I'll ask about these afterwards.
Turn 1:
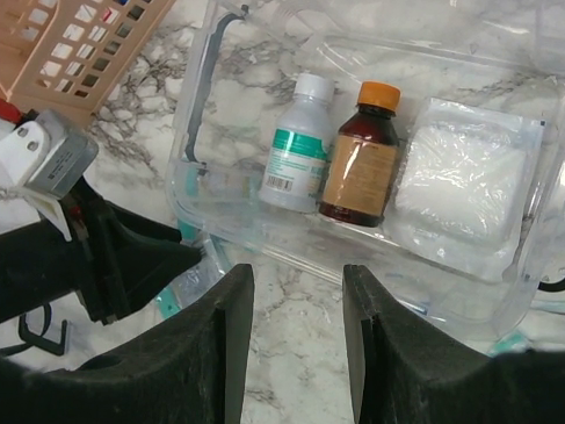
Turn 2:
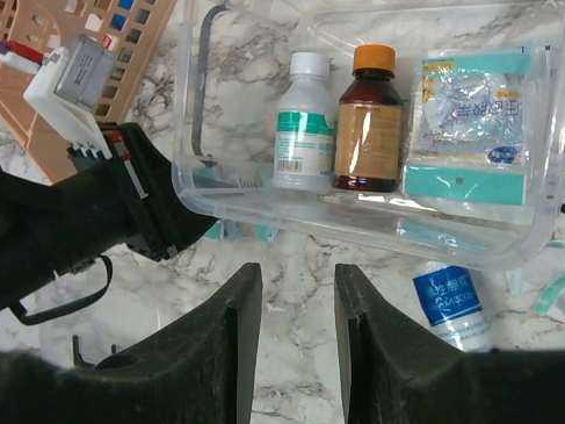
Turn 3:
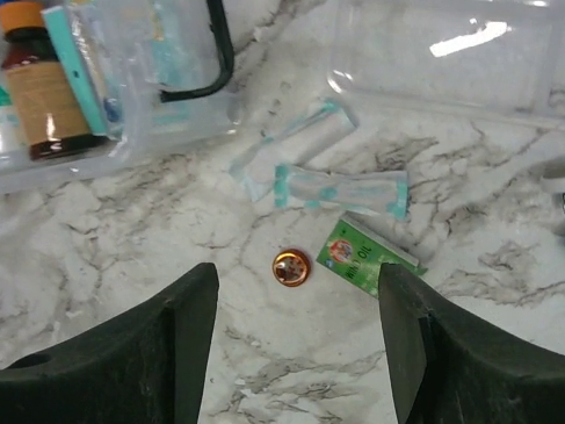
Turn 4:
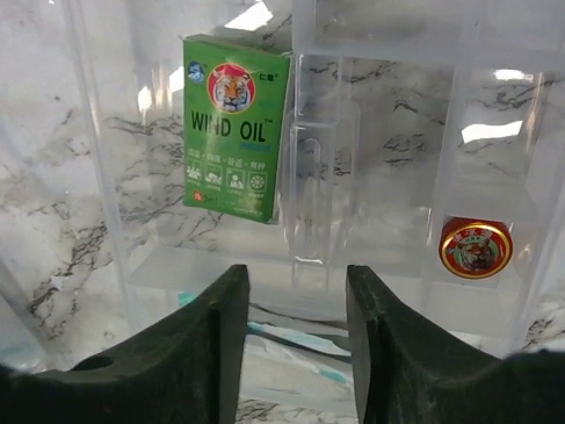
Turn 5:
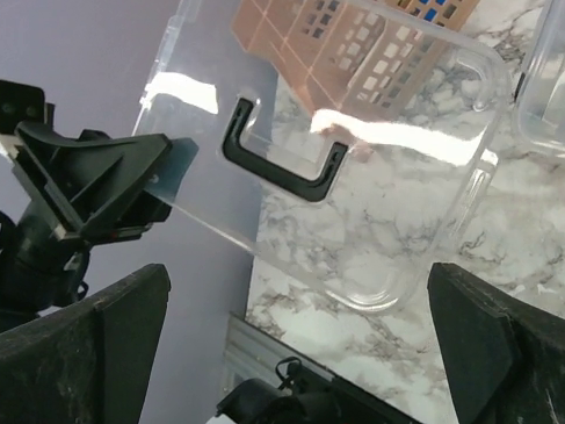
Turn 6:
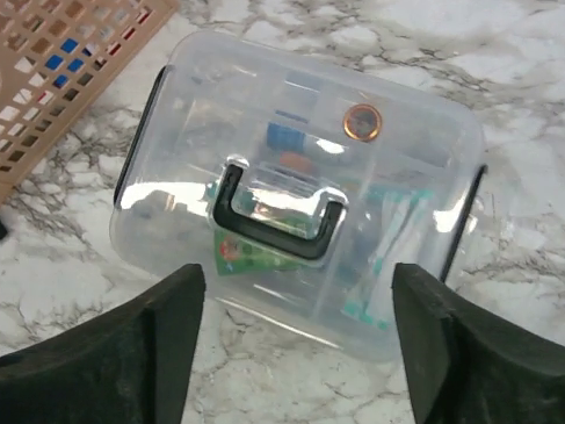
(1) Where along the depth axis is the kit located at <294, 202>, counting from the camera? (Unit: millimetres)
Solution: Looks like 287 mm.
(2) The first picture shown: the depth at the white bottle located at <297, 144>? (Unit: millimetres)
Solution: Approximately 329 mm.
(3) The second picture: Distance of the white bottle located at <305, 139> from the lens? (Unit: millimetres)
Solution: I'd say 326 mm.
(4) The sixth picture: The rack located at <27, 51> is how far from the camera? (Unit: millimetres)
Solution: Roughly 388 mm.
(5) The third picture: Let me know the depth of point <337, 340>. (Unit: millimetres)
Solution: Somewhere near 322 mm.
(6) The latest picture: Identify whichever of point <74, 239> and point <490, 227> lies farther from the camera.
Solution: Point <74, 239> is further away.
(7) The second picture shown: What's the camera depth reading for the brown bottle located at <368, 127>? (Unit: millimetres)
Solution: It's about 299 mm away.
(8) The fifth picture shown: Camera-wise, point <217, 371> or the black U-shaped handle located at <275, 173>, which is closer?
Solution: Looks like the black U-shaped handle located at <275, 173>.
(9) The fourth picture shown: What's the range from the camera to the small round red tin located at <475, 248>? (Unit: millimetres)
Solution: I'd say 159 mm.
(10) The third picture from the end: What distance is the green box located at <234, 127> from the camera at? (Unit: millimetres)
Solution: Close to 145 mm.
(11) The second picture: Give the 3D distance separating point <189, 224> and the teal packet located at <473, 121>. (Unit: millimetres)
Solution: Estimated: 219 mm.
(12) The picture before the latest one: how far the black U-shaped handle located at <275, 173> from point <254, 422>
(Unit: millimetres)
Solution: It's about 333 mm.
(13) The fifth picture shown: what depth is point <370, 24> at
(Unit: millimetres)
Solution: 258 mm, roughly.
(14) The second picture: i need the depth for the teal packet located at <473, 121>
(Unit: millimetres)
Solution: Around 269 mm.
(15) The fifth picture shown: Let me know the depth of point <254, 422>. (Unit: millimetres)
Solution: About 498 mm.
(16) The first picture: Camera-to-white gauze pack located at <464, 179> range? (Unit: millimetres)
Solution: 299 mm or so.
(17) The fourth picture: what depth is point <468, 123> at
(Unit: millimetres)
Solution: 151 mm from the camera.
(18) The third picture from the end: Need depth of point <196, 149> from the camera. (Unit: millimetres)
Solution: Looks like 153 mm.
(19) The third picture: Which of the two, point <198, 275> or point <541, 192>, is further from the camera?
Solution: Point <541, 192>, by depth.
